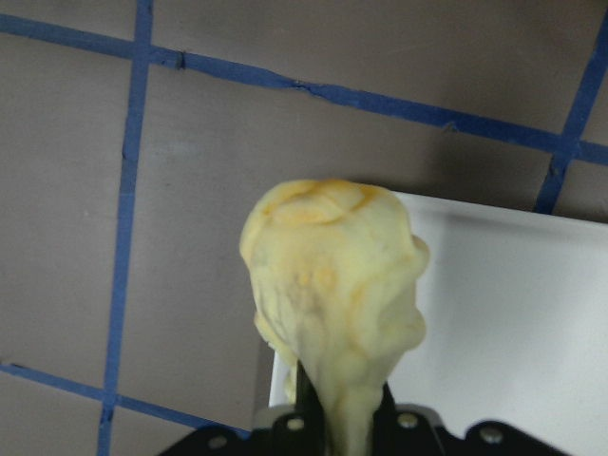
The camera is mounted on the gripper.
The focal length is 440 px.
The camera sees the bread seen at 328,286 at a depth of 14.4 cm.
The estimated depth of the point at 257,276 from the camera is 15.8 cm.
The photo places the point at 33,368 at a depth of 31.8 cm.
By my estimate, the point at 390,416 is 11.8 cm from the camera.
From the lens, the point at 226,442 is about 10.6 cm away.
